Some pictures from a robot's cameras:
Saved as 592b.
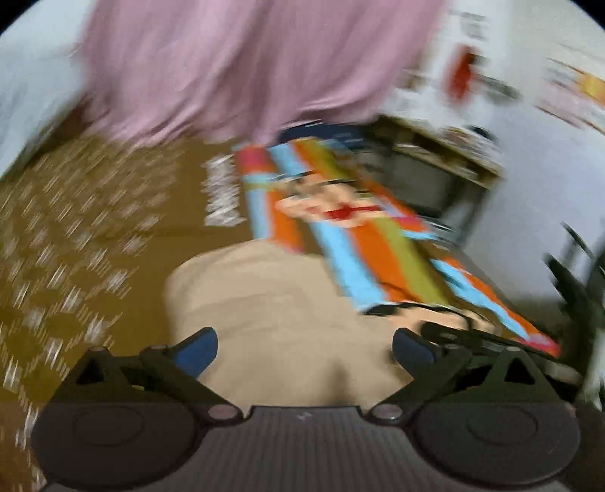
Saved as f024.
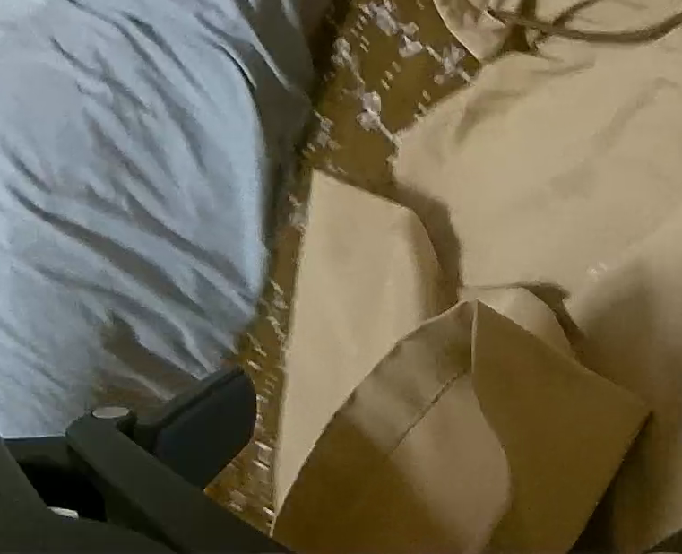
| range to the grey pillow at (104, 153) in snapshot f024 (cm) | 70.6 |
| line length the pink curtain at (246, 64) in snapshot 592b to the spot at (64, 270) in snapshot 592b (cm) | 113.3 |
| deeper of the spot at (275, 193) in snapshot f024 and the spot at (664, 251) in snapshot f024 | spot at (275, 193) in snapshot f024 |
